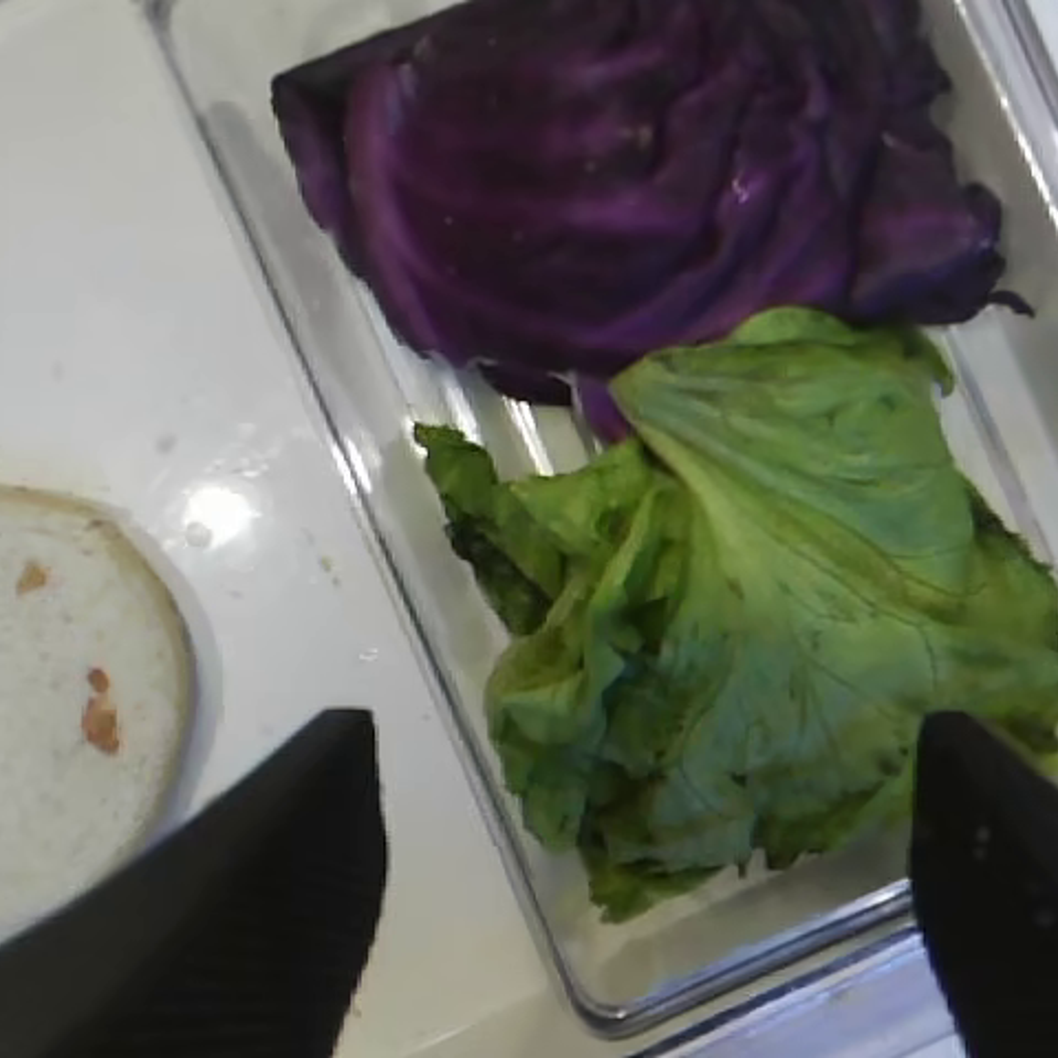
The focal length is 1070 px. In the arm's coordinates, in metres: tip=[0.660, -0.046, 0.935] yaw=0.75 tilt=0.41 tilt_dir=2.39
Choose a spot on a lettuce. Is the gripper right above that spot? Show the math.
Lettuce: pixel (765, 620)
Going straight down, the gripper lands at: (656, 694)
Offset right in the image ≈ 0.019 m
Offset up in the image ≈ 0.013 m
Image right, in the arm's axes = (cos(yaw), sin(yaw)) = (cos(0.75), sin(0.75)) = (0.732, 0.682)
Image up, in the arm's axes = (-sin(yaw), cos(yaw)) = (-0.682, 0.732)
Move = offset right · image right + offset up · image up = 0.019 · (0.732, 0.682) + 0.013 · (-0.682, 0.732) = (0.005, 0.022) m
Goal = tip + move = (0.660, -0.046) + (0.005, 0.022) = (0.665, -0.024) m
Distance to move = √(0.005² + 0.022²) = 0.023 m
Lined up (within 0.02 m)? 0.023 ≥ 0.02, so no
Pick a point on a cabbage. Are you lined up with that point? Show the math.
Cabbage: pixel (644, 186)
Going straight down, the gripper lands at: (656, 694)
Offset right in the image ≈ -0.002 m
Offset up in the image ≈ 0.087 m
Image right, in the arm's axes = (cos(yaw), sin(yaw)) = (cos(0.75), sin(0.75)) = (0.732, 0.682)
Image up, in the arm's axes = (-sin(yaw), cos(yaw)) = (-0.682, 0.732)
Move = offset right · image right + offset up · image up = -0.002 · (0.732, 0.682) + 0.087 · (-0.682, 0.732) = (-0.061, 0.062) m
Goal = tip + move = (0.660, -0.046) + (-0.061, 0.062) = (0.599, 0.016) m
Distance to move = √((-0.061)² + 0.062²) = 0.087 m
Lined up (within 0.02 m)? 0.087 ≥ 0.02, so no
